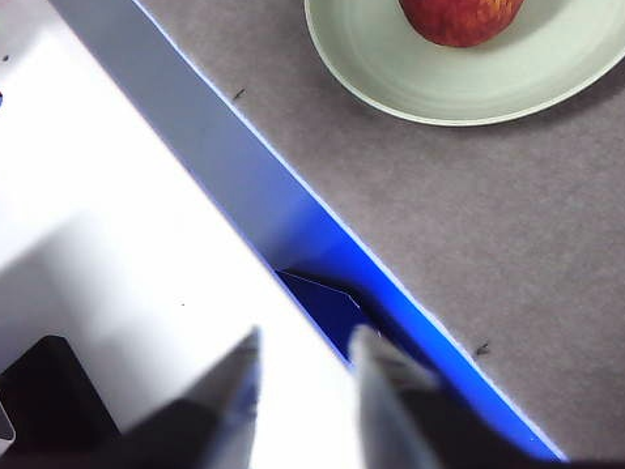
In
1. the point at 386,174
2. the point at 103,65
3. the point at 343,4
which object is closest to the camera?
the point at 386,174

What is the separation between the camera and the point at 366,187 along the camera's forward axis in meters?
0.34

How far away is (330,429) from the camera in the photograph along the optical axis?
31.5 cm

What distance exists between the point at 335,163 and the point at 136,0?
206 millimetres

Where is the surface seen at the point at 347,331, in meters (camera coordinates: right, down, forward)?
(0.059, 0.166, 1.007)

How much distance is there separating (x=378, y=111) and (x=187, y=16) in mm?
160

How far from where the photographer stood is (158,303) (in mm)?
365

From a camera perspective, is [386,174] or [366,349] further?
[386,174]

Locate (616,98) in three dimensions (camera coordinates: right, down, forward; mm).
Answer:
(162, -72, 316)

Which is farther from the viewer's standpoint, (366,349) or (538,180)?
(538,180)

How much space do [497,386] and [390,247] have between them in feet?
0.30

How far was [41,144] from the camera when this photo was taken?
1.388ft

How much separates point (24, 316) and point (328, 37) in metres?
0.27

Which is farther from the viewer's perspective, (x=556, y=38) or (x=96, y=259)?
(x=96, y=259)

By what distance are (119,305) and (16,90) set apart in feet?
0.65

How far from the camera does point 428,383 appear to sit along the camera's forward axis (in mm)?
105

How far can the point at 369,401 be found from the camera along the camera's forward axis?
0.367 feet

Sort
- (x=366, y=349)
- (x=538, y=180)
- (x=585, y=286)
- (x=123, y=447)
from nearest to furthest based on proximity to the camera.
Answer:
(x=123, y=447)
(x=366, y=349)
(x=585, y=286)
(x=538, y=180)

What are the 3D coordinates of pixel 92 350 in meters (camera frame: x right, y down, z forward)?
(-0.138, 0.073, 0.371)

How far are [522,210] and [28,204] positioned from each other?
1.068ft

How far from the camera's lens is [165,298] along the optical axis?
0.36 meters

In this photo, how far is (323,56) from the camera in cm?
34.9

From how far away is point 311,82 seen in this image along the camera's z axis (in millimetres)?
371
